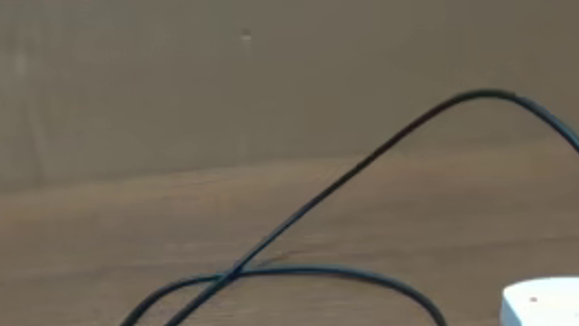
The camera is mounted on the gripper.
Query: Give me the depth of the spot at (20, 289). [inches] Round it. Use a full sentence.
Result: The range from the camera to the spot at (20, 289) is 19 in.
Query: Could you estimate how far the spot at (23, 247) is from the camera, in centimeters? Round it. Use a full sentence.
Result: Measured from the camera, the spot at (23, 247) is 53 cm away.
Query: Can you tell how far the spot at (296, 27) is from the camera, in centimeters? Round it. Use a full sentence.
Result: The spot at (296, 27) appears at a camera distance of 60 cm.
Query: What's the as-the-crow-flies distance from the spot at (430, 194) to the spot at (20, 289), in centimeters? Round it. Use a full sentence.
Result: Measured in 3D, the distance from the spot at (430, 194) to the spot at (20, 289) is 31 cm.
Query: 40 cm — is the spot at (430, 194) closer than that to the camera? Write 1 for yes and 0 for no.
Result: 0
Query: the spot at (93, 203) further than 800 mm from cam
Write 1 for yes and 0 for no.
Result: 0
